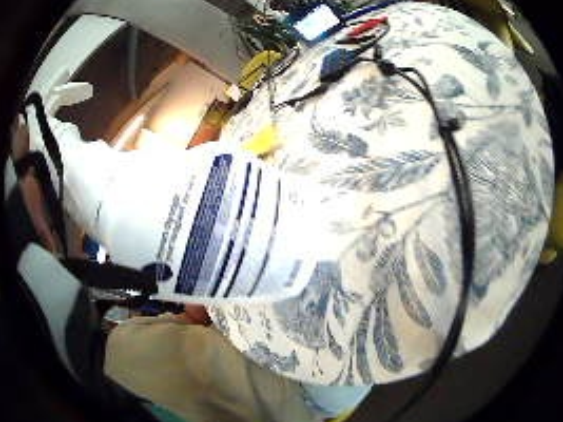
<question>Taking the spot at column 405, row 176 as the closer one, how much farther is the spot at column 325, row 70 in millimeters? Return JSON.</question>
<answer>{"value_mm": 89}</answer>
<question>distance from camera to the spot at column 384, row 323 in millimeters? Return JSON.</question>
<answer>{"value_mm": 79}</answer>
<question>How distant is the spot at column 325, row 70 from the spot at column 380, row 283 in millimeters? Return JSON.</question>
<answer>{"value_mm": 284}</answer>
